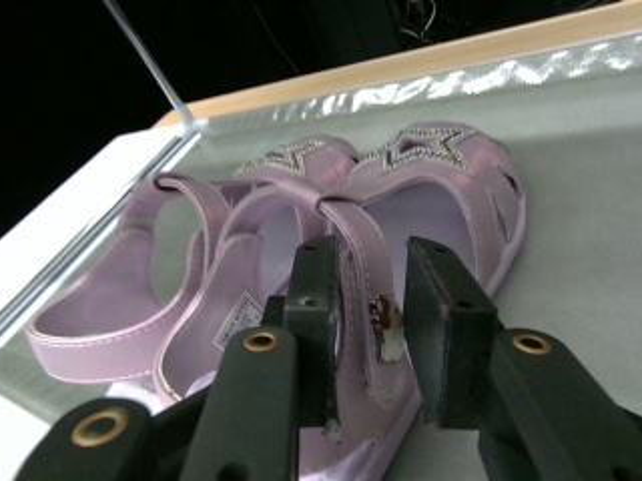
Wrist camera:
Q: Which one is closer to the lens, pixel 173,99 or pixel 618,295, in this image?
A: pixel 618,295
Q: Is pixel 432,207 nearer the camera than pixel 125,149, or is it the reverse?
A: pixel 432,207
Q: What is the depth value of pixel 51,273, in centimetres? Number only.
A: 32.7
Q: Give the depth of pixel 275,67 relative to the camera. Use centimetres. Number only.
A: 151.7
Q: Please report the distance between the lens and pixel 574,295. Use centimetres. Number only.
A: 13.9
